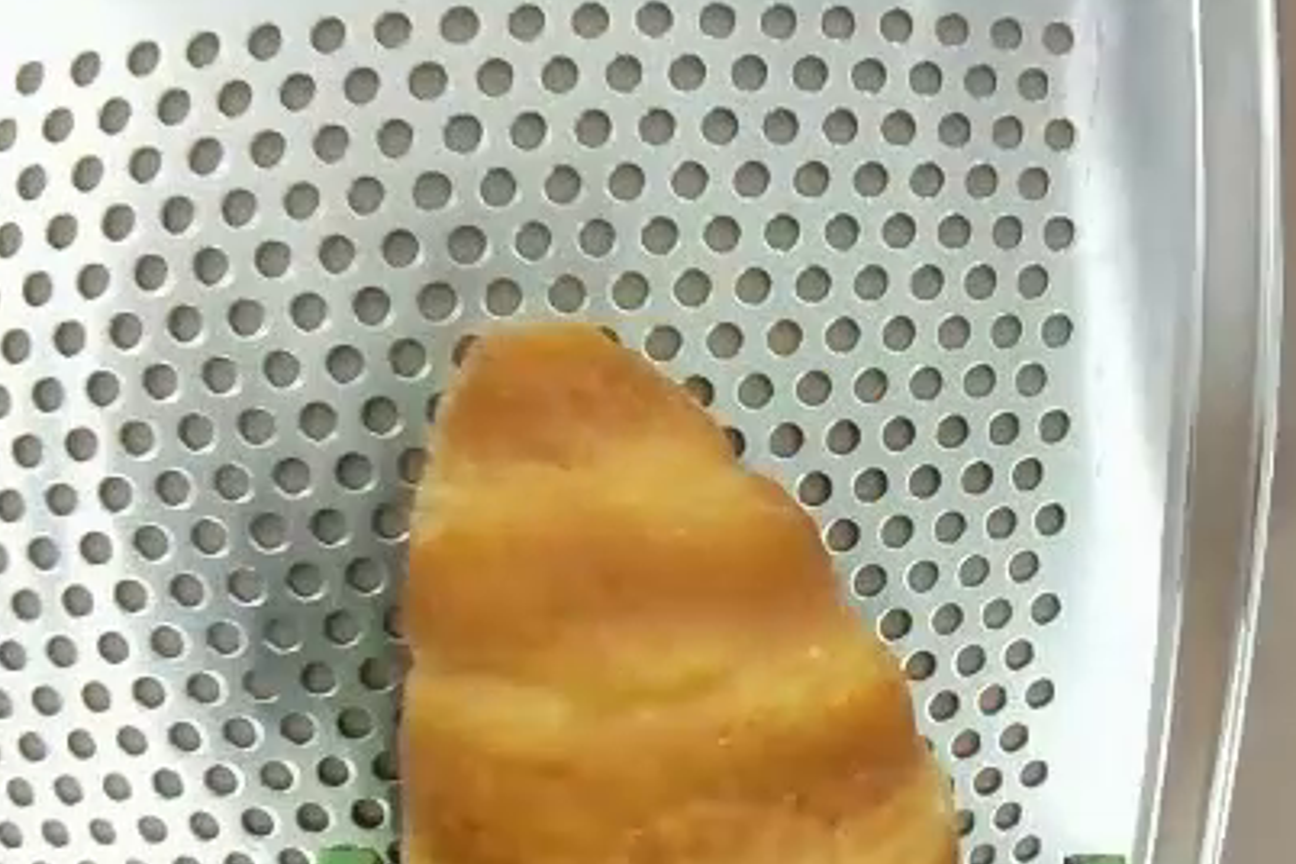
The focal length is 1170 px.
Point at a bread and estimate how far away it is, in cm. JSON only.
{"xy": [652, 785], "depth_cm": 11.8}
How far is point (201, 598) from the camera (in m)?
0.145
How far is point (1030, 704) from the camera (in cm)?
17.6
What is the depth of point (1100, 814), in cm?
18.3
